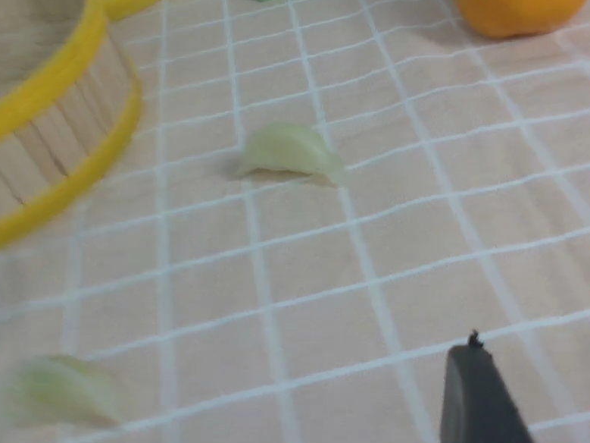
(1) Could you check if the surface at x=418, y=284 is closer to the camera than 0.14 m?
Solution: No
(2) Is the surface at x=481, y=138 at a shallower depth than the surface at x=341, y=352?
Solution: No
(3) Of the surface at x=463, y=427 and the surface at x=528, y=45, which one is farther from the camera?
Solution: The surface at x=528, y=45
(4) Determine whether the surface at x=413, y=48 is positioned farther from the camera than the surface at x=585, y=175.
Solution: Yes
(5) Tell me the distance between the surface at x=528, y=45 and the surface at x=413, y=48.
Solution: 0.067 m
